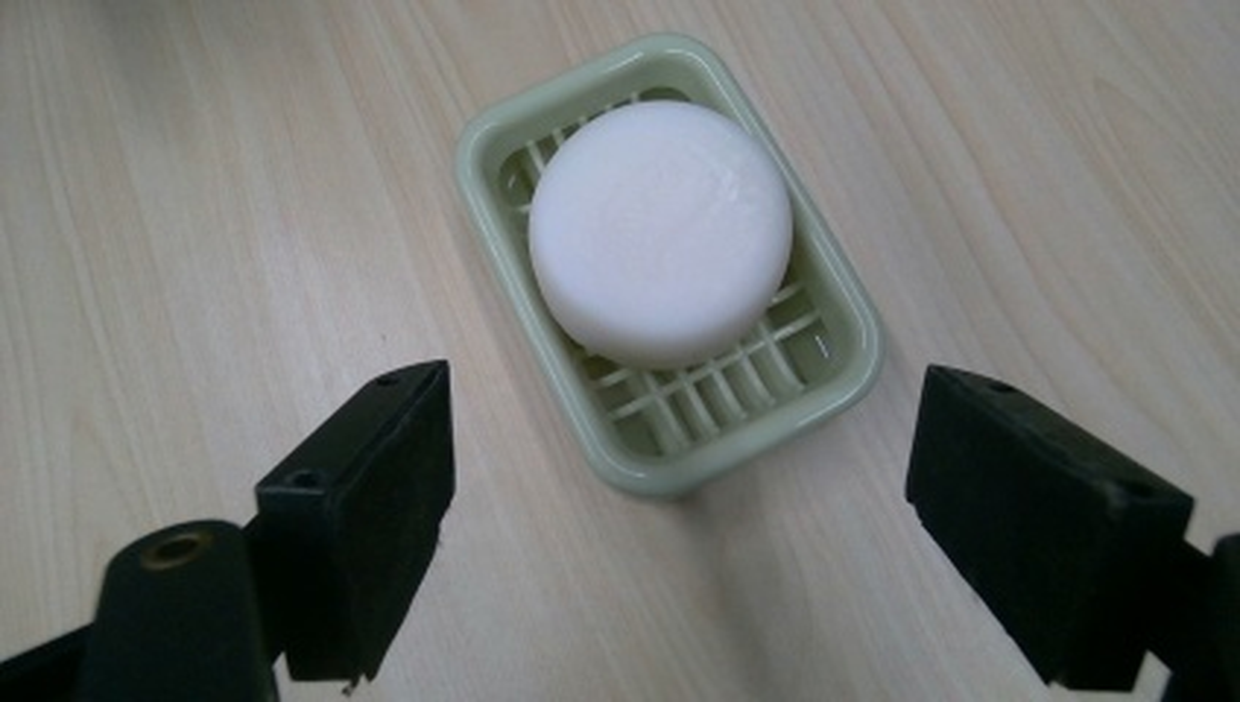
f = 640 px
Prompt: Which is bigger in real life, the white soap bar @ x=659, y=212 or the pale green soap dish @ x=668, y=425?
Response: The pale green soap dish.

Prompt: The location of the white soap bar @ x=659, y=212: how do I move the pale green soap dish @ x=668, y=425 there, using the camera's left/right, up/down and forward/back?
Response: 0.4 cm to the left, 5.4 cm up, 2.5 cm back.

